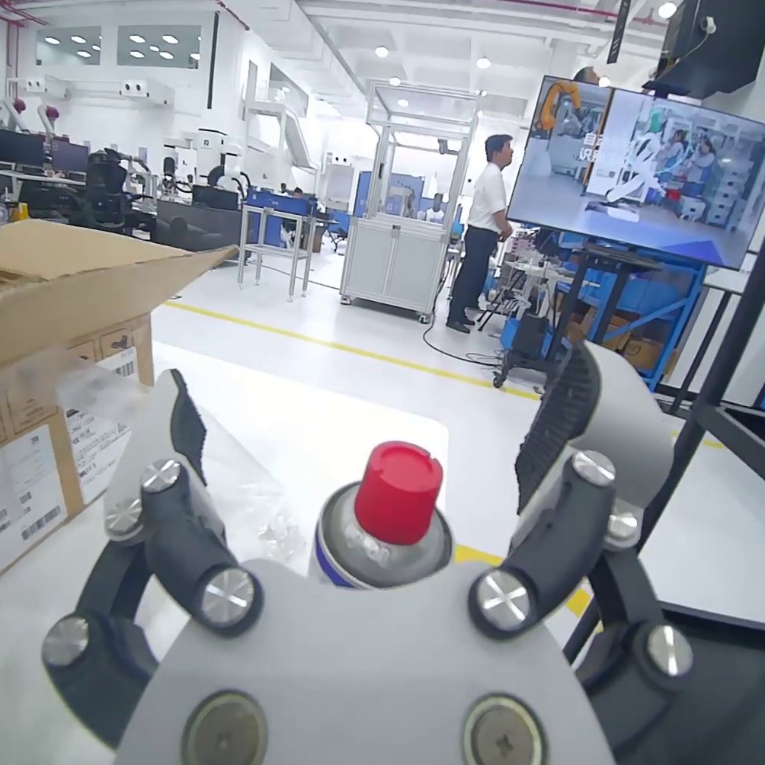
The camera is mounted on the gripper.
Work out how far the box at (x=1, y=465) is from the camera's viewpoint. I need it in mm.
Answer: 235 millimeters
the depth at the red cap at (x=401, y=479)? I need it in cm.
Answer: 13.9 centimeters
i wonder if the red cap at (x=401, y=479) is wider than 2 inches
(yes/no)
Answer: no
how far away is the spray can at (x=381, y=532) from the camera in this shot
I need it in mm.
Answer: 140 millimeters
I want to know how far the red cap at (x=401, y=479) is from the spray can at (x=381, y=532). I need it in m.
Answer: 0.022 meters
